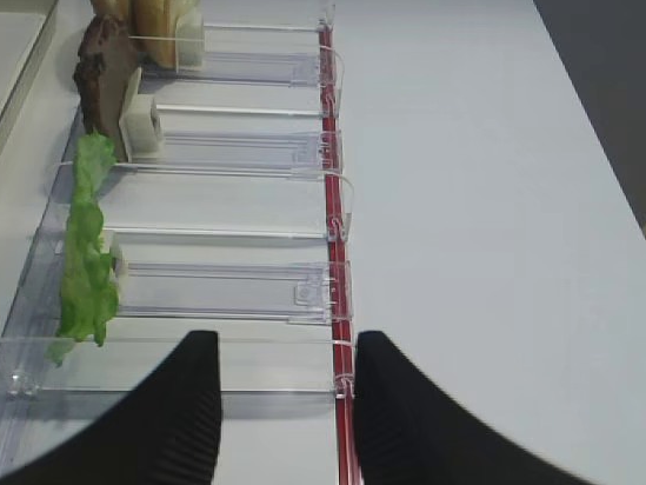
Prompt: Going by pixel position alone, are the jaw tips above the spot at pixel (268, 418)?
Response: yes

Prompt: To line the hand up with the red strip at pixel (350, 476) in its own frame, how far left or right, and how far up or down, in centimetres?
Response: 2.9 centimetres to the right, 13.8 centimetres down

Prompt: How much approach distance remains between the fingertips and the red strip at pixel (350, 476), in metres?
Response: 0.111 metres

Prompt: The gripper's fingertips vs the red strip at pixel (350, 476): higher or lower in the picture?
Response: higher

